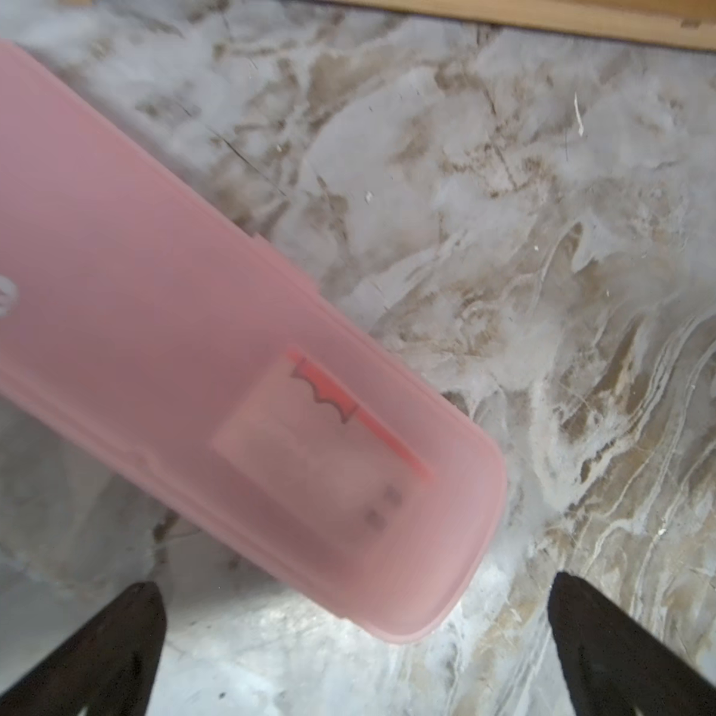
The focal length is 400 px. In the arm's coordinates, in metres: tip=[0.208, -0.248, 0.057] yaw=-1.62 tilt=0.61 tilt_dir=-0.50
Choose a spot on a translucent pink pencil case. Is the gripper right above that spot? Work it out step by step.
Translucent pink pencil case: at (3, 225)
Going straight down, the gripper lands at: (319, 539)
Error right in the image ≈ -0.096 m
Error up in the image ≈ 0.093 m
Image right, in the arm's axes = (cos(yaw), sin(yaw)) = (cos(-1.62), sin(-1.62)) = (-0.049, -0.999)
Image up, in the arm's axes = (-sin(yaw), cos(yaw)) = (0.999, -0.049)
Move = error right × image right + error up × image up = -0.096 × (-0.049, -0.999) + 0.093 × (0.999, -0.049) = (0.098, 0.091) m
New position = tip + move = (0.208, -0.248) + (0.098, 0.091) = (0.306, -0.157) m
Distance to move = √(0.098² + 0.091²) = 0.134 m
Lined up (within 0.02 m)? 0.134 ≥ 0.02, so no
